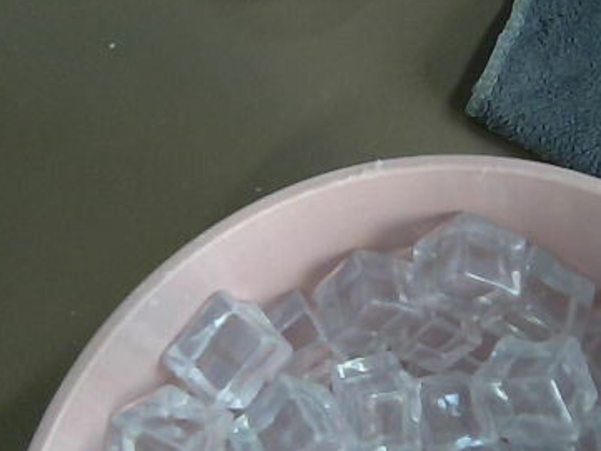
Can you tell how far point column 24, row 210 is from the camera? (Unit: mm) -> 277 mm
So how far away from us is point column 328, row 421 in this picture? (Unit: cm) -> 20.3 cm
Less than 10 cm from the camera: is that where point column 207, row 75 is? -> No
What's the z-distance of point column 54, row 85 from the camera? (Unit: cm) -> 28.7 cm
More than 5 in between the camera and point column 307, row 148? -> Yes
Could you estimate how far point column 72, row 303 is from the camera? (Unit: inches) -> 10.6 in
